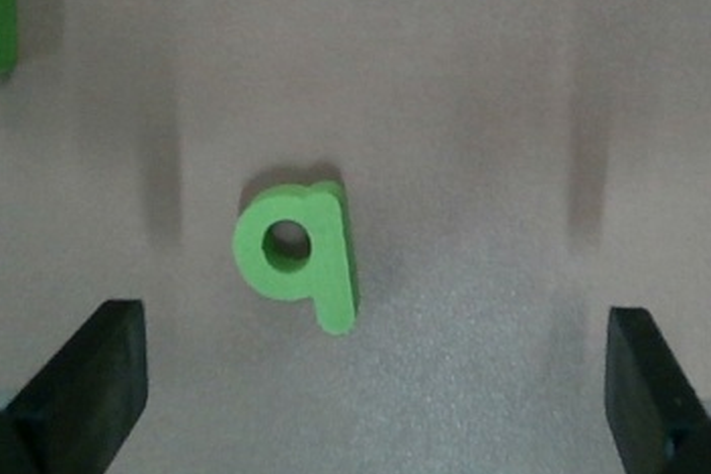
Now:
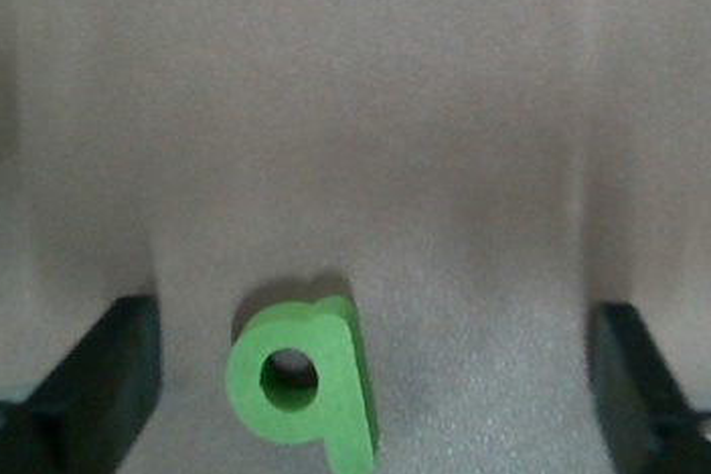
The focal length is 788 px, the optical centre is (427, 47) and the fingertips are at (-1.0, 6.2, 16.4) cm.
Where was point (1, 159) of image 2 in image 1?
[47, 49]
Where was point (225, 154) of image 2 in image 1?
[240, 55]
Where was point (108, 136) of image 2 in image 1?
[141, 35]
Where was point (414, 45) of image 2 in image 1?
out of view
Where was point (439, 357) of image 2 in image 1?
[414, 236]
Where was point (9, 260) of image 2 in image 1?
[52, 136]
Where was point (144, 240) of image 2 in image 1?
[170, 124]
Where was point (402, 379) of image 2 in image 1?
[381, 254]
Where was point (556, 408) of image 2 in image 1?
[510, 284]
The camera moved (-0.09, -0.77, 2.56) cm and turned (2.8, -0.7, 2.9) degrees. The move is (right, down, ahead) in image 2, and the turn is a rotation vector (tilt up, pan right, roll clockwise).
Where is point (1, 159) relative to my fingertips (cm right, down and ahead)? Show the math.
In image 1: (47, 49)
Lens distortion: small
With the camera's turn undone = (47, 49) rotated by (-2.8, 0.7, -2.9) degrees = (60, 106)
Shift in x = 60 − 1 = 59 px
Pixels from centre = 60 − 427 = -367 px
Depth = (focal length × move right − pixels from centre × move ahead) ÷ shift = (788 × (-0.09) − (-367) × 2.56) ÷ 59 = (-70.92 − (-939.52)) ÷ 59 = 868.6 ÷ 59 = 14.7 cm
Right of the camera = (x − centre x) × depth ÷ focal length = (1 − 427) × 14.7 ÷ 788 = -7.9 cm
Down from the camera = (y − centre y) × depth ÷ focal length = (159 − 47) × 14.7 ÷ 788 = 2.1 cm
Offset = (right, down, depth) − fingertips = (-7.9, 2.1, 14.7) − (-1.0, 6.2, 16.4) = (-6.9, -4.1, -1.7) cm
Between the fingers? no
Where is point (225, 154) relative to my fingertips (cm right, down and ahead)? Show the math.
In image 1: (240, 55)
Lens distortion: small
With the camera's turn undone = (240, 55) rotated by (-2.8, 0.7, -2.9) degrees = (251, 103)
Shift in y = 103 − 154 = -51 px
Pixels from centre = 103 − 47 = 56 px
Depth = (focal length × move down − pixels from centre × move ahead) ÷ shift = (788 × (-0.77) − 56 × 2.56) ÷ (-51) = (-606.76 − 143.36) ÷ (-51) = -750.12 ÷ (-51) = 14.7 cm
Right of the camera = (x − centre x) × depth ÷ focal length = (225 − 427) × 14.7 ÷ 788 = -3.8 cm
Down from the camera = (y − centre y) × depth ÷ focal length = (154 − 47) × 14.7 ÷ 788 = 2.0 cm
Offset = (right, down, depth) − fingertips = (-3.8, 2.0, 14.7) − (-1.0, 6.2, 16.4) = (-2.8, -4.2, -1.7) cm
Between the fingers? no
